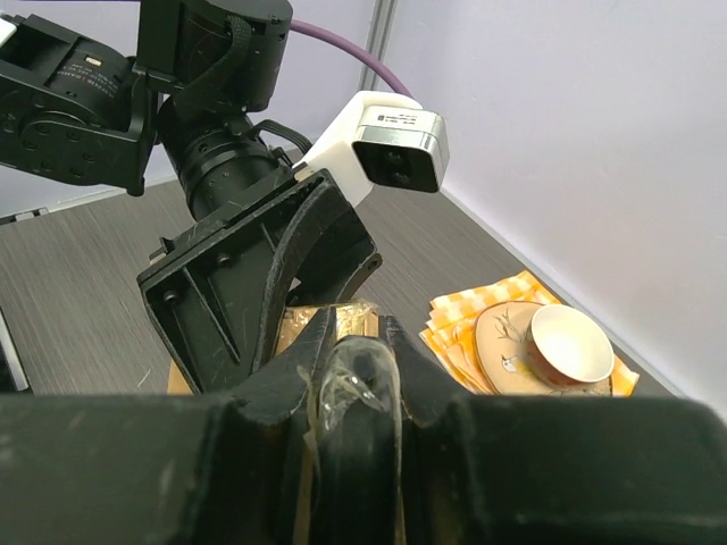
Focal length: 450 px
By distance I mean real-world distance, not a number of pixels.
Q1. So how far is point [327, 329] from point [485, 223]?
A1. 76.4 cm

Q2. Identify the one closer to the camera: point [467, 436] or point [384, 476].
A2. Point [467, 436]

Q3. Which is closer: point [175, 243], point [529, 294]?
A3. Point [175, 243]

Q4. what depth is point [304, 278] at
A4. 25.1 cm

